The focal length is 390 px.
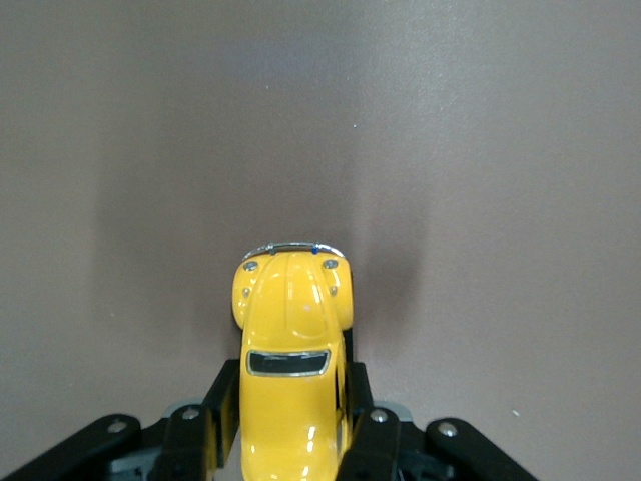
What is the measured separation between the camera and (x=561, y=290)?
0.17m

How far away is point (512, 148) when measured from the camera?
0.16 metres

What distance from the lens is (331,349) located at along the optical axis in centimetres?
13.5

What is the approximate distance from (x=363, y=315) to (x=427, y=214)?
5.1cm

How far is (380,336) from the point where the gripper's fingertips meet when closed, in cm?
4.0

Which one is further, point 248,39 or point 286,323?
point 248,39

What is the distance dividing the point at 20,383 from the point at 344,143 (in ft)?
0.57

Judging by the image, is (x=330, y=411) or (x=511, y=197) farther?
(x=511, y=197)

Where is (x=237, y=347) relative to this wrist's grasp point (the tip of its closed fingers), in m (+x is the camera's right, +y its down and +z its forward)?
(-0.026, -0.015, 0.003)

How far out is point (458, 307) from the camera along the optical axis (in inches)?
6.51

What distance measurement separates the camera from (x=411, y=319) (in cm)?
16.6

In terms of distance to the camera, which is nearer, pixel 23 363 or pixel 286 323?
pixel 286 323

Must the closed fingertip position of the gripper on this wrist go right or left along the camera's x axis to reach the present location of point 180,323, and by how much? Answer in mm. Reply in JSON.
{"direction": "left", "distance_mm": 50}

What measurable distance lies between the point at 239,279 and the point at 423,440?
82 mm

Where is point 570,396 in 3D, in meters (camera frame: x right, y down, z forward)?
(0.107, 0.067, 0.166)

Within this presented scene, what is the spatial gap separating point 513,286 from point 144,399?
0.17 m

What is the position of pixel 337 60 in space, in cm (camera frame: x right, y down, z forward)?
(0.6, -7.6, 16.2)

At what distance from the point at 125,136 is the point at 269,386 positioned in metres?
0.12

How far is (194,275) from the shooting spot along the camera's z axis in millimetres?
166

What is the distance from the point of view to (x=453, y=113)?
16.3 centimetres

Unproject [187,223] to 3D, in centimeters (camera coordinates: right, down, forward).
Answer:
(-5.8, -0.8, 16.5)

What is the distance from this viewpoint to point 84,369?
16.7 cm

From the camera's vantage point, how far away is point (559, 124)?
0.16m

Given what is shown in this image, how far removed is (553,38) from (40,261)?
23.9cm

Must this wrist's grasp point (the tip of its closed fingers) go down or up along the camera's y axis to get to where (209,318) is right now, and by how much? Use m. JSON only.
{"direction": "up", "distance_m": 0.027}
